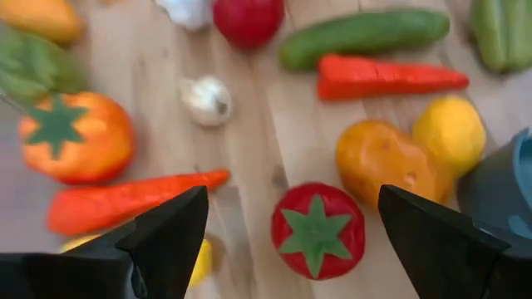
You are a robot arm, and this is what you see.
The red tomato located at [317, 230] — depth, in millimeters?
170 millimeters
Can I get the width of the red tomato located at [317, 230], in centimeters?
6.2 centimeters
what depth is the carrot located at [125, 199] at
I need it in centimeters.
21.9 centimeters
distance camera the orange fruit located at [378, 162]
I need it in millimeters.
195 millimeters
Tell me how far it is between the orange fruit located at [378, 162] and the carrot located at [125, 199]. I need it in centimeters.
20.1 centimeters
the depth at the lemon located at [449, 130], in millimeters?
205 millimeters
